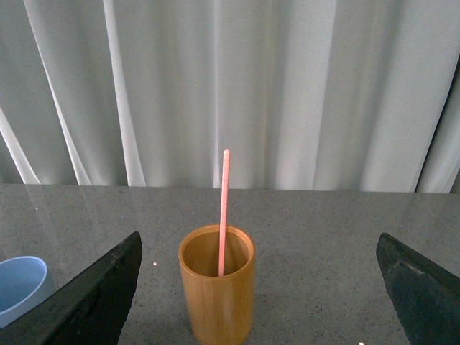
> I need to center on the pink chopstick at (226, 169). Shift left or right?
Left.
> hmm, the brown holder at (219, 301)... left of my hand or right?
Left.
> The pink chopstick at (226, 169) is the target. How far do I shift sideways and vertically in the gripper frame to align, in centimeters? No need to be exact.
Left 1 cm / down 9 cm.
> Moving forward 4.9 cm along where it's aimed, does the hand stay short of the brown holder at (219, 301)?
Yes.
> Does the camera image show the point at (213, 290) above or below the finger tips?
Below.
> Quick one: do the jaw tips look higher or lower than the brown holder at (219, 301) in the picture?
Higher.
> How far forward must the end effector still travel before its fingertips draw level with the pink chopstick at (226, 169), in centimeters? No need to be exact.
Roughly 21 cm.
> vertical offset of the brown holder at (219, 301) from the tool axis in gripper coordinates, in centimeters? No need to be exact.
Down 19 cm.
